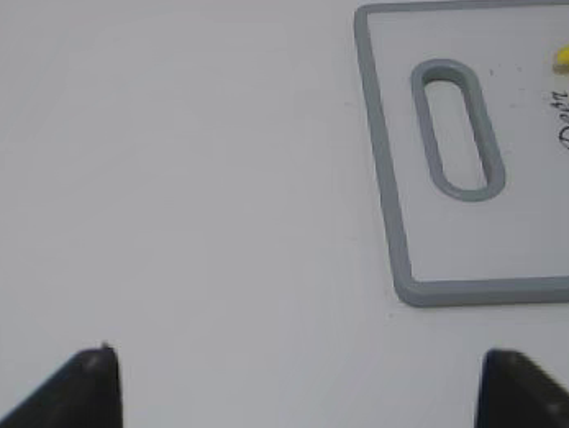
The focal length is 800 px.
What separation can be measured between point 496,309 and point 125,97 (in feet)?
0.809

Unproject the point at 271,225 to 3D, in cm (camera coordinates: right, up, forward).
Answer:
(-0.7, -0.6, 42.0)

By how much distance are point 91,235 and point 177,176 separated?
0.058 meters

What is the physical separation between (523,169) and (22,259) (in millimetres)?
267

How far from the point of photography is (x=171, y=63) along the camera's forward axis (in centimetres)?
49.9

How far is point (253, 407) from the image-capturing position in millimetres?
357

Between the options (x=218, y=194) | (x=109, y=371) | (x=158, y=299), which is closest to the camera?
(x=109, y=371)

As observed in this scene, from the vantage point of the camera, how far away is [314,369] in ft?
1.209

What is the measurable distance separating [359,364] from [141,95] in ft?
0.709

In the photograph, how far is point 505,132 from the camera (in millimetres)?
452

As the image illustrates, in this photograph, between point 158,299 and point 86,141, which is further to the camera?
point 86,141

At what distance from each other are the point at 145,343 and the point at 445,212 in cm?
16.5

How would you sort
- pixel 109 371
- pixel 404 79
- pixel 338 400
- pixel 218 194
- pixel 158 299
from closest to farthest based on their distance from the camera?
pixel 109 371
pixel 338 400
pixel 158 299
pixel 218 194
pixel 404 79

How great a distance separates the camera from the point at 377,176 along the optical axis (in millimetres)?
435

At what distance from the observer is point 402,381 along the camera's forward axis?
36.5 cm

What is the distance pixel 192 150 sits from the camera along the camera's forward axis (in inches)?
17.87

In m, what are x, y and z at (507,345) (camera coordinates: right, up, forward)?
(0.103, -0.061, 0.375)

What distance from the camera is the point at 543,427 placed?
95mm

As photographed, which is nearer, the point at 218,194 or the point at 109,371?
the point at 109,371

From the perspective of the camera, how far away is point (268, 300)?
391mm

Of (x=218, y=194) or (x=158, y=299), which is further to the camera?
(x=218, y=194)

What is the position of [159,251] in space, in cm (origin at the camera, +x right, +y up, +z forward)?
(-6.4, -1.9, 41.1)

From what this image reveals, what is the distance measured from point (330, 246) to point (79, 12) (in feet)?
0.822
